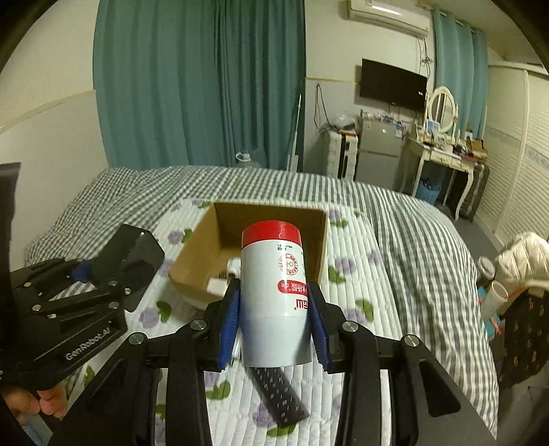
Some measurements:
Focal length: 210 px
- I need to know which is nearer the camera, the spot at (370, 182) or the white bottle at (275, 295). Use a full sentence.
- Depth-wise, of the spot at (370, 182) and the white bottle at (275, 295), the nearer is the white bottle at (275, 295).
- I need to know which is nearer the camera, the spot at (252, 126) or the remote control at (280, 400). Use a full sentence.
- Depth-wise, of the spot at (252, 126) and the remote control at (280, 400), the nearer is the remote control at (280, 400).
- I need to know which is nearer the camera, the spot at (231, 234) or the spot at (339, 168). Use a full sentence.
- Depth-wise, of the spot at (231, 234) and the spot at (339, 168), the nearer is the spot at (231, 234).
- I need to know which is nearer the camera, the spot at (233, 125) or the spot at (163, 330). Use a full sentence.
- Depth-wise, of the spot at (233, 125) and the spot at (163, 330), the nearer is the spot at (163, 330).
